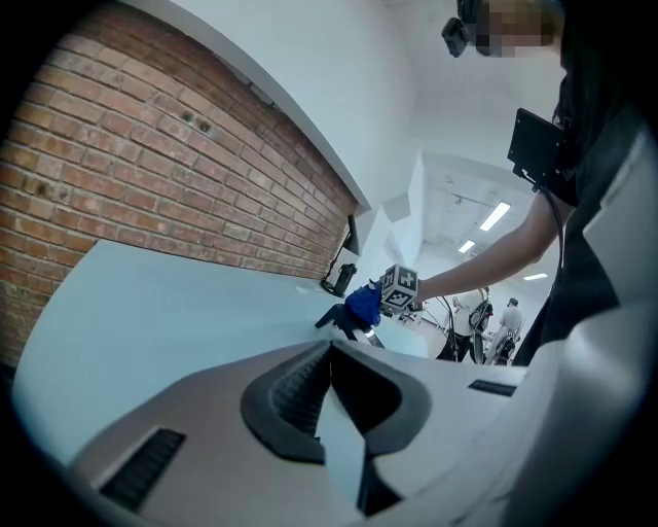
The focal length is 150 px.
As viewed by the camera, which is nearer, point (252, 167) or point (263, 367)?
point (263, 367)

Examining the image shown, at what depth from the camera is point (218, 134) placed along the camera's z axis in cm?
36.7

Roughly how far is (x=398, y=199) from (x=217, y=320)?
133.7cm

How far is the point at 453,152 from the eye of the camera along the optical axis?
1.01m

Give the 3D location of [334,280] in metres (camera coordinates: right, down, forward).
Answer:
(0.036, 0.123, 1.065)

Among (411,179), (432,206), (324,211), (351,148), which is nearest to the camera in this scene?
(351,148)

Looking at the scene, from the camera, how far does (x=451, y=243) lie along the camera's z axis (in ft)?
16.85

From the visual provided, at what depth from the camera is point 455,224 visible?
4.12 m

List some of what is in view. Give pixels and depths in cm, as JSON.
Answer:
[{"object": "cloth", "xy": [361, 305], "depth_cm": 43.4}]

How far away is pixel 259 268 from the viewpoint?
72.2 centimetres

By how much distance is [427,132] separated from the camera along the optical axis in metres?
1.12

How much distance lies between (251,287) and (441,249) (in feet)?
22.22

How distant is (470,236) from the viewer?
4210 mm

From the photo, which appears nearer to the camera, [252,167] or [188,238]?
[188,238]

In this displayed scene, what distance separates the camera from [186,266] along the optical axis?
1.308ft

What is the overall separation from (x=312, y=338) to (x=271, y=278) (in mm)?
419

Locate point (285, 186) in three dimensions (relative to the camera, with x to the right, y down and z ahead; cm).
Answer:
(-20.5, -35.3, 66.5)

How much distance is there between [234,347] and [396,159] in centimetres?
157.7
